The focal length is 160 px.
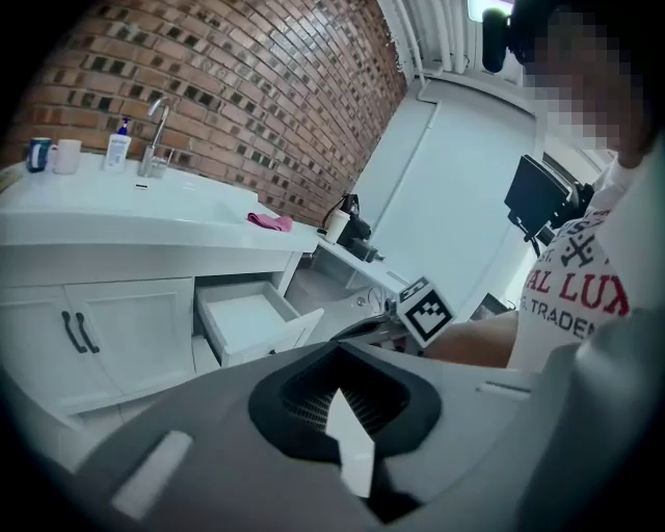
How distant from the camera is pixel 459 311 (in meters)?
1.162

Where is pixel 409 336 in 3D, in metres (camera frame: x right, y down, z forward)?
(0.107, 0.105, 0.196)

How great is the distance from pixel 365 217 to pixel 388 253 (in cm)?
44.1

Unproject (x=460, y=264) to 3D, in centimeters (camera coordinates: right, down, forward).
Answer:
(113.7, 2.0, 118.0)

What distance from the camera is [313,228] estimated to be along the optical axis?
1.202 meters

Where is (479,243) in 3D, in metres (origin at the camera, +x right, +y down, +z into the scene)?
(1.311, -0.167, 1.106)

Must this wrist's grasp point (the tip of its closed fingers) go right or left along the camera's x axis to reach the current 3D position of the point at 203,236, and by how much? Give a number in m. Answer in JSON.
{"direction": "left", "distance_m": 0.264}

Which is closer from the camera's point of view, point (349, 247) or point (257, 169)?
point (257, 169)

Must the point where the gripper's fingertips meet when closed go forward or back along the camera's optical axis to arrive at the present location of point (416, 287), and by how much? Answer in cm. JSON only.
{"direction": "forward", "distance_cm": 12.3}

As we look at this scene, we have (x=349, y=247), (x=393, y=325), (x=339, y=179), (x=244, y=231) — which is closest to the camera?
(x=393, y=325)

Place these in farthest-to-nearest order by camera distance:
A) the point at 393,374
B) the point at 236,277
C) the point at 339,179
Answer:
the point at 339,179, the point at 236,277, the point at 393,374

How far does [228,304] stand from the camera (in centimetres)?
45.8

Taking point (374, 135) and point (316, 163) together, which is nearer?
point (316, 163)

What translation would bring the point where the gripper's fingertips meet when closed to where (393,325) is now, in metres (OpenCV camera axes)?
(0.084, 0.045, 0.114)

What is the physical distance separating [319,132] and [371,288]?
1.160 meters

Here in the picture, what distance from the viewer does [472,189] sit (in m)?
1.127

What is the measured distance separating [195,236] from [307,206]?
1110 mm

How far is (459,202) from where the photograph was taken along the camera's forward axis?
1.187 meters

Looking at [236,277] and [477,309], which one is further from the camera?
[477,309]

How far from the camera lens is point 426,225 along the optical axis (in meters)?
1.327

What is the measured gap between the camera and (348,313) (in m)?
0.924

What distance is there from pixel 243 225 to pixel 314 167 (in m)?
1.013

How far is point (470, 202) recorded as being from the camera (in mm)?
1142

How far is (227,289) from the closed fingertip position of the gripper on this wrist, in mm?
481

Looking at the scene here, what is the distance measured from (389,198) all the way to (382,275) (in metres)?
1.036

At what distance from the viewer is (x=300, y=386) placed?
2.56 inches

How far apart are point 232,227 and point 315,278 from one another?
0.958 meters
